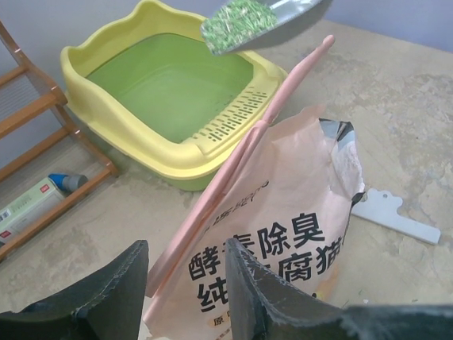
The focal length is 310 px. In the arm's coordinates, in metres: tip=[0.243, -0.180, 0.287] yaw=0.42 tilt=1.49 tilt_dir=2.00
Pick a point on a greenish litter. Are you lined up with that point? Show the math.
Greenish litter: at (240, 20)
Going straight down, the gripper lands at: (212, 305)
Offset right in the picture ≈ 0.046 m
Offset up in the picture ≈ 0.246 m
Picture right, in the arm's axes = (cos(yaw), sin(yaw)) = (cos(0.42), sin(0.42)) = (0.913, 0.408)
Picture up, in the arm's axes = (-sin(yaw), cos(yaw)) = (-0.408, 0.913)
Move = offset right * picture right + offset up * picture up = 0.046 * (0.913, 0.408) + 0.246 * (-0.408, 0.913) = (-0.058, 0.243) m
Target = tip + move = (0.243, -0.180) + (-0.058, 0.243) = (0.185, 0.063) m
Length of the move = sqrt((-0.058)^2 + 0.243^2) = 0.250 m
Lined up (within 0.02 m)? 0.250 >= 0.02, so no
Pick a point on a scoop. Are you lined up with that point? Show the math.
Scoop: at (297, 15)
Going straight down, the gripper lands at: (212, 305)
Offset right in the picture ≈ 0.097 m
Offset up in the picture ≈ 0.232 m
Picture right, in the arm's axes = (cos(yaw), sin(yaw)) = (cos(0.42), sin(0.42)) = (0.913, 0.408)
Picture up, in the arm's axes = (-sin(yaw), cos(yaw)) = (-0.408, 0.913)
Move = offset right * picture right + offset up * picture up = 0.097 * (0.913, 0.408) + 0.232 * (-0.408, 0.913) = (-0.006, 0.251) m
Target = tip + move = (0.243, -0.180) + (-0.006, 0.251) = (0.237, 0.071) m
Length of the move = sqrt((-0.006)^2 + 0.251^2) = 0.251 m
Lined up (within 0.02 m)? 0.251 >= 0.02, so no
